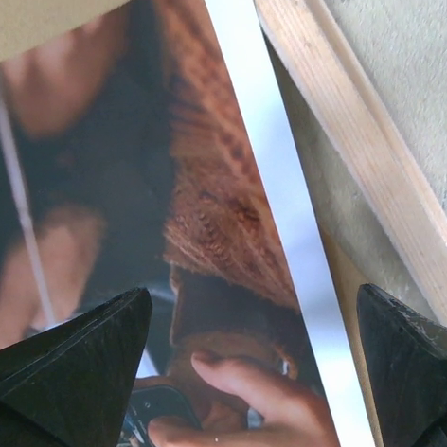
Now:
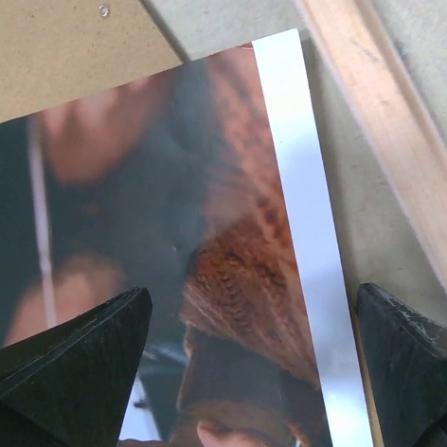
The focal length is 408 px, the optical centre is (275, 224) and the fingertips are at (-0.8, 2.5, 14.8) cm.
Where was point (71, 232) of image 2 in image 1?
[47, 185]
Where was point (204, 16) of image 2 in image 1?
out of view
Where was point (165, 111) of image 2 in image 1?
[122, 51]
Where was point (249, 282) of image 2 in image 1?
[225, 218]
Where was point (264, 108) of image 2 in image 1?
[216, 42]
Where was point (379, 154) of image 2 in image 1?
[306, 93]
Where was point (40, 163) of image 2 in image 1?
[6, 117]
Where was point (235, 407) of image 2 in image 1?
[224, 337]
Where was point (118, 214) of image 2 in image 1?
[91, 163]
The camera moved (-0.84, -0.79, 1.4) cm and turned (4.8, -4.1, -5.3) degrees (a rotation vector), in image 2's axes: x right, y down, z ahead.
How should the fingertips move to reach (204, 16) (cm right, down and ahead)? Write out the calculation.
Same point in image 1: out of view, so can't triangulate
Depth by eye ~ 14.7 cm
Right of the camera = (x - centre x) * depth / focal length = (204 - 275) * 14.7 / 408 = -2.6 cm
Down from the camera = (y - centre y) * depth / focal length = (16 - 224) * 14.7 / 408 = -7.5 cm
Offset = (right, down, depth) - fingertips = (-2.6, -7.5, 14.7) - (-0.8, 2.5, 14.8) = (-1.8, -10.0, -0.1) cm
Between the fingers? no
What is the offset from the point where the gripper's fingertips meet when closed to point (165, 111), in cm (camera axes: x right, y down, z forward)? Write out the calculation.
Same point in image 1: (122, 51)
Lens distortion: too large to triangulate
Depth by eye ~ 15.6 cm
Right of the camera = (x - centre x) * depth / focal length = (165 - 275) * 15.6 / 408 = -4.2 cm
Down from the camera = (y - centre y) * depth / focal length = (111 - 224) * 15.6 / 408 = -4.3 cm
Offset = (right, down, depth) - fingertips = (-4.2, -4.3, 15.6) - (-0.8, 2.5, 14.8) = (-3.4, -6.8, 0.8) cm
Between the fingers? no
